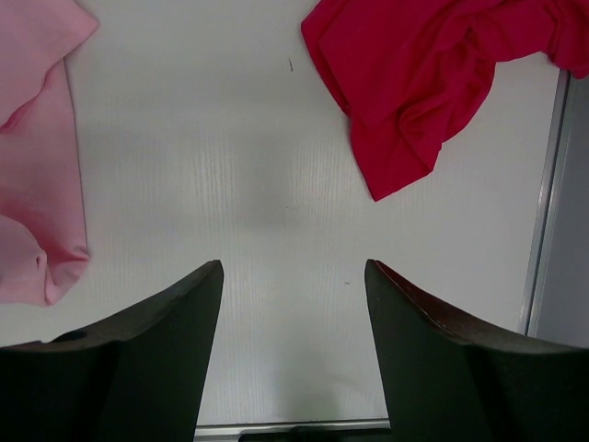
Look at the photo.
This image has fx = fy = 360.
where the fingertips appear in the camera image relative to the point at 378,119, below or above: below
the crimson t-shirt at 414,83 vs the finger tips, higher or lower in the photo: higher
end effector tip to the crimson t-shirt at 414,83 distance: 268 millimeters
